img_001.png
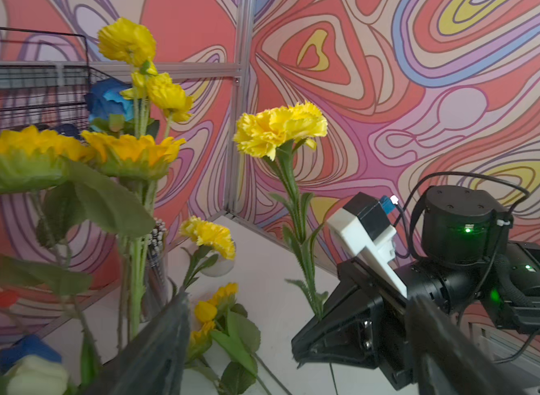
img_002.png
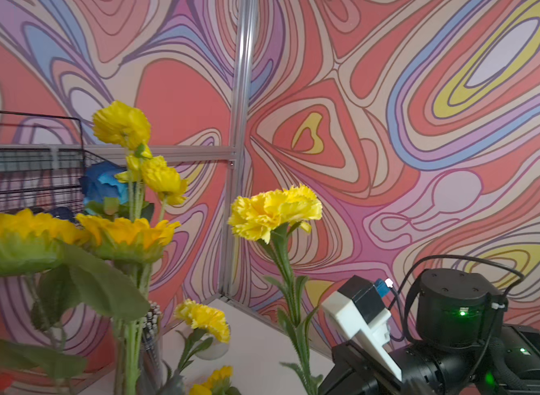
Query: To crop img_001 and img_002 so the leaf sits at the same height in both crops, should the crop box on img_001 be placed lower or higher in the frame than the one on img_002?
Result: Higher.
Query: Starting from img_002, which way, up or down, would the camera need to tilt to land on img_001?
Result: Down.
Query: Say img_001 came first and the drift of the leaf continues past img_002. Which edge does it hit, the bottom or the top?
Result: The bottom.
